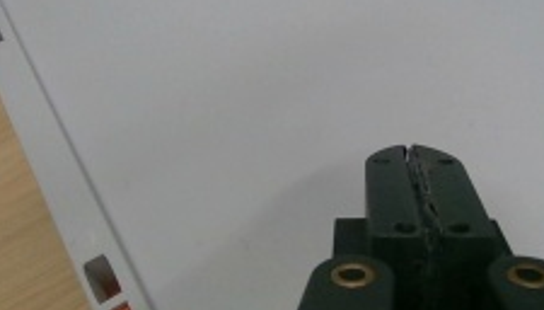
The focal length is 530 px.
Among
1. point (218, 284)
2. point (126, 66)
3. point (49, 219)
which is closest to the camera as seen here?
point (218, 284)

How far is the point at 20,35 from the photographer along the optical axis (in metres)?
0.154

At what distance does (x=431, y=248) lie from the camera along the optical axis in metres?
0.072

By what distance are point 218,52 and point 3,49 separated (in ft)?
0.183

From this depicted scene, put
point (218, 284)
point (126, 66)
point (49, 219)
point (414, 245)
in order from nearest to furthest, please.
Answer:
1. point (414, 245)
2. point (218, 284)
3. point (126, 66)
4. point (49, 219)

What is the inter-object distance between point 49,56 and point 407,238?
11.4 centimetres

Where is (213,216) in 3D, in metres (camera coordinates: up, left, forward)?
(-0.013, 0.012, 0.116)

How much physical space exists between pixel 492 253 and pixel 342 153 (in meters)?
0.053

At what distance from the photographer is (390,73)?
13.1cm

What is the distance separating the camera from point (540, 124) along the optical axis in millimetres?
117

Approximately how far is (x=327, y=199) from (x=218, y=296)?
0.097 feet

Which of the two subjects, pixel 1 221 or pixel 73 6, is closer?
pixel 73 6

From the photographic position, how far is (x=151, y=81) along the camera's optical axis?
0.140 m

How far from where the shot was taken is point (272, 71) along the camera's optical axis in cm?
13.6

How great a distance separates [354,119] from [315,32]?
0.031 metres

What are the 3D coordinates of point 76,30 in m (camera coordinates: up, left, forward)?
(0.034, 0.052, 0.153)

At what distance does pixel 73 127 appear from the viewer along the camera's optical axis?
0.134 meters

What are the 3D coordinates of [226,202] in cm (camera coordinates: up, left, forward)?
(-1.0, 1.0, 11.7)

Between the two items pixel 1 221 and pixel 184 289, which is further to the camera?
pixel 1 221

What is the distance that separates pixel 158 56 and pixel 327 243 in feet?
0.228

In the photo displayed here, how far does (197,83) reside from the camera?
137 millimetres

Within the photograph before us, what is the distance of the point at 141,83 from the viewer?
0.458 ft
